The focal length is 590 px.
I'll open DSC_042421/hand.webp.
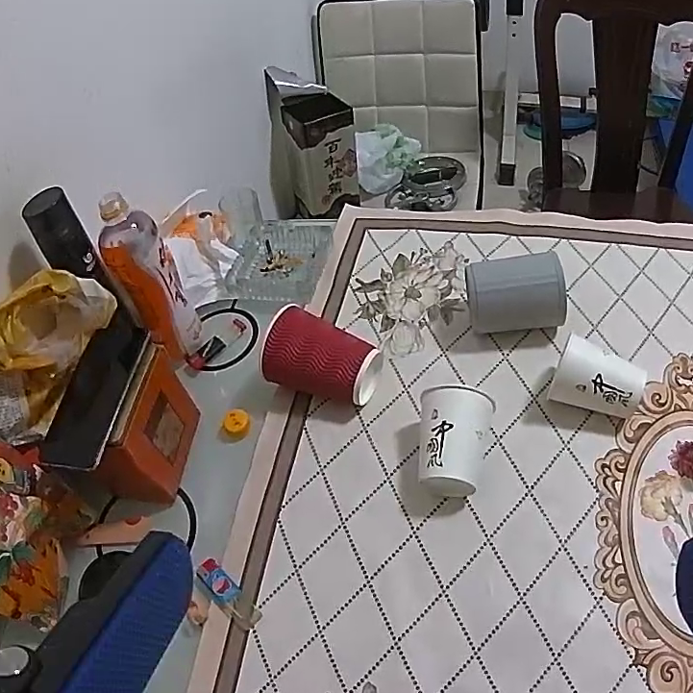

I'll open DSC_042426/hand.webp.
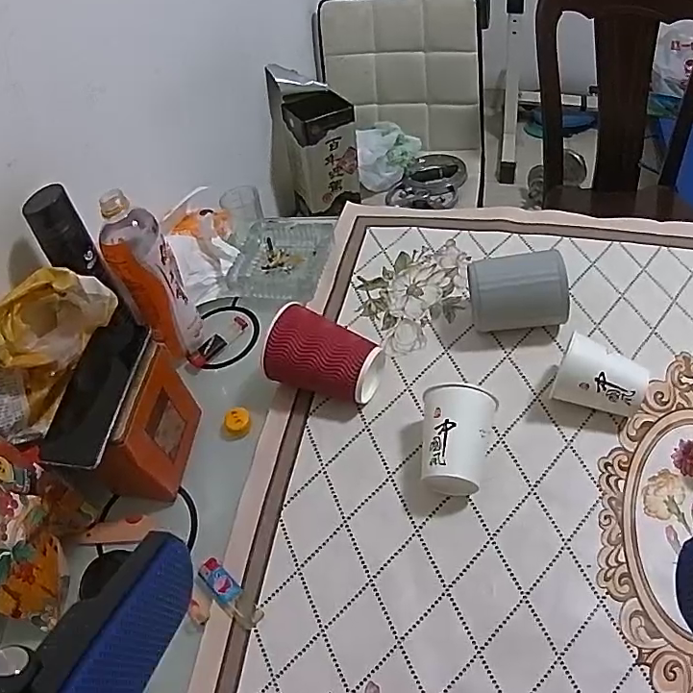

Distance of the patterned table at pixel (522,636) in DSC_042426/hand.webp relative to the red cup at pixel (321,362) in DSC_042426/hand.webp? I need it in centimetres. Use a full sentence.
Measured in 3D, the distance from the red cup at pixel (321,362) in DSC_042426/hand.webp to the patterned table at pixel (522,636) in DSC_042426/hand.webp is 32.2 cm.
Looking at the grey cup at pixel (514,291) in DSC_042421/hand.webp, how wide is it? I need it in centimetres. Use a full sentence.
The width of the grey cup at pixel (514,291) in DSC_042421/hand.webp is 10.8 cm.
